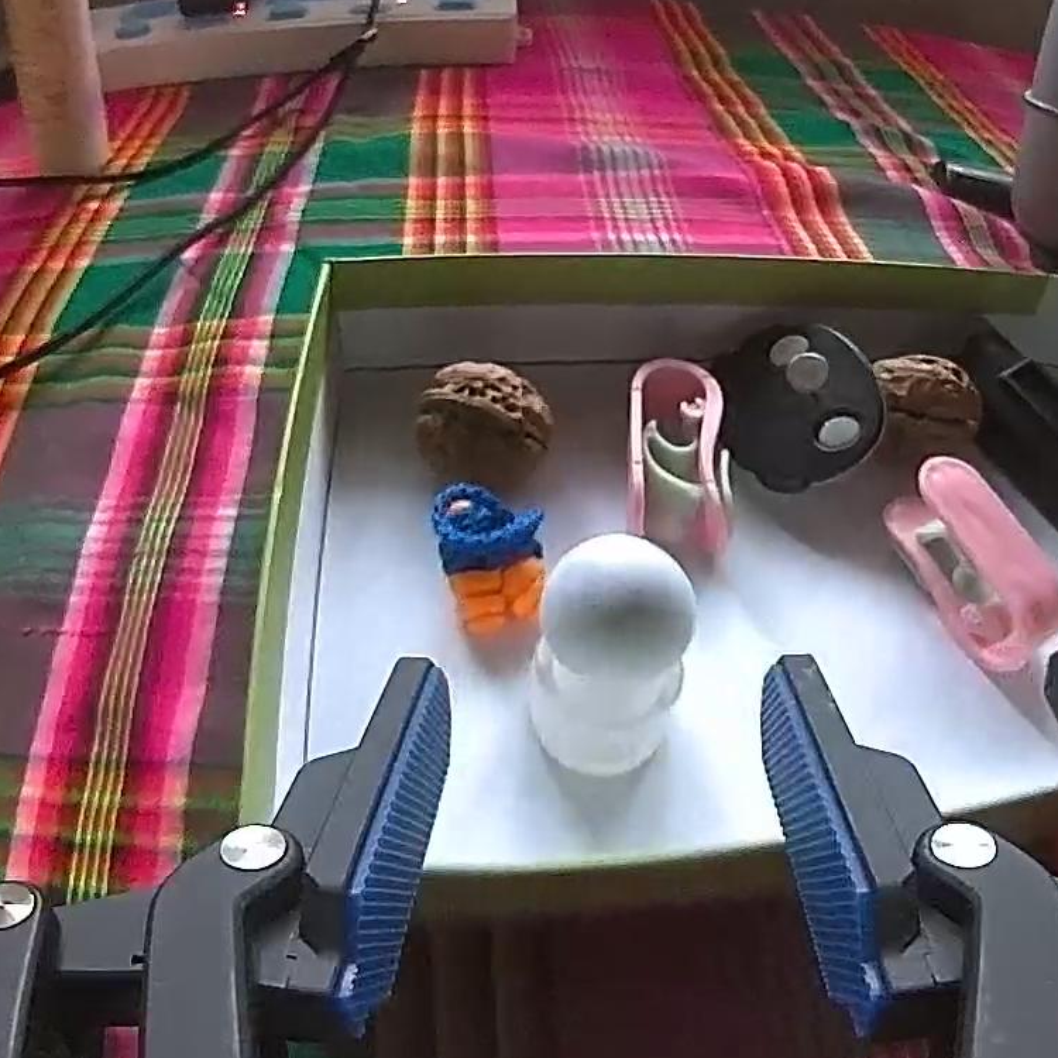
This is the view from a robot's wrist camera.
Which has less clearance from the photo's bottom edge, the white ball at x=615, y=597 or the power strip at x=443, y=17?

the white ball

To make the power strip at x=443, y=17 bump the white ball at x=615, y=597 by a sideways shove, should the shove go rightward or leftward, as the camera sees it?

rightward

If the two objects were slid sideways until they lined up along the camera's line of sight, which would be blocked from view, the white ball at x=615, y=597 or the power strip at x=443, y=17?

the power strip

With focus locked on the power strip at x=443, y=17, does the white ball at x=615, y=597 sit in front of the focus or behind the focus?

in front of the focus

After turning the picture upside down, would the white ball at x=615, y=597 end up nearer the top edge than the power strip at x=443, y=17?

yes

Which should a helper touch first if told to work through the objects from left to right in this photo, the white ball at x=615, y=597 or the power strip at x=443, y=17?

the power strip

